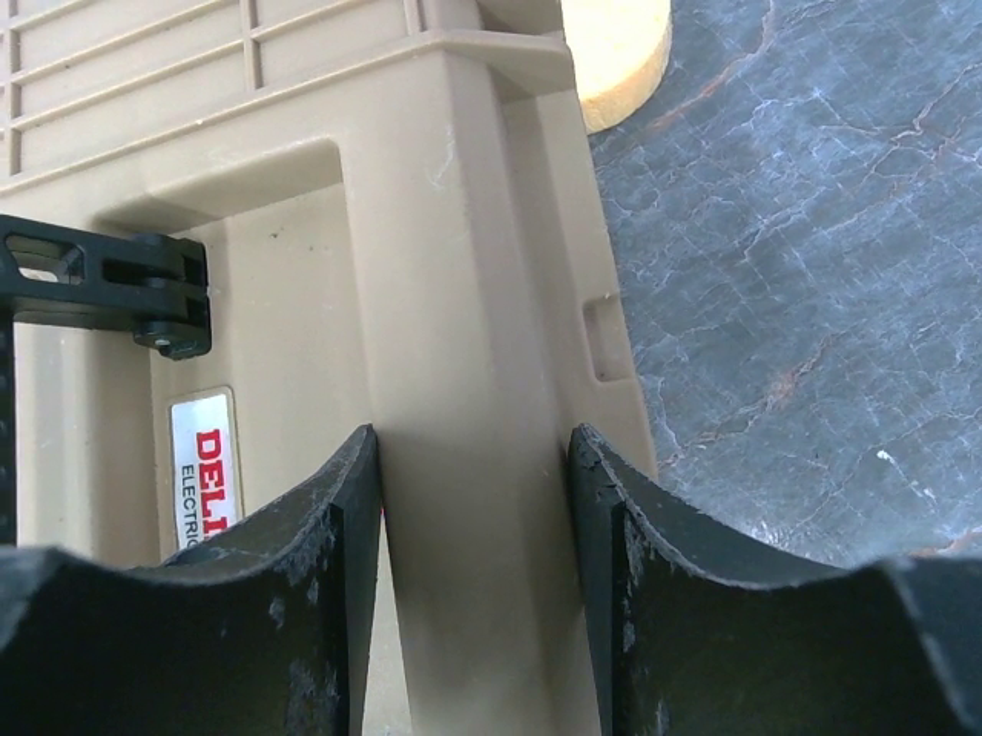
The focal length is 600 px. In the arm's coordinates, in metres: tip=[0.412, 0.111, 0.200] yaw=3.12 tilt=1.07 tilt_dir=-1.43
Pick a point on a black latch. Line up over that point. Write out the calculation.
Black latch: pixel (66, 276)
Going straight down, the gripper lands at: (479, 441)
Offset right in the picture: about -0.109 m
Offset up in the picture: about 0.046 m
Picture right, in the arm's axes = (cos(yaw), sin(yaw)) = (cos(3.12), sin(3.12)) = (-1.000, 0.022)
Picture up, in the arm's axes = (-sin(yaw), cos(yaw)) = (-0.022, -1.000)
Move = offset right * picture right + offset up * picture up = -0.109 * (-1.000, 0.022) + 0.046 * (-0.022, -1.000) = (0.108, -0.048) m
New position = tip + move = (0.412, 0.111) + (0.108, -0.048) = (0.520, 0.063) m
Distance to move = sqrt(0.108^2 + (-0.048)^2) = 0.118 m
Lined up before the move (within 0.02 m)? 0.118 >= 0.02, so no
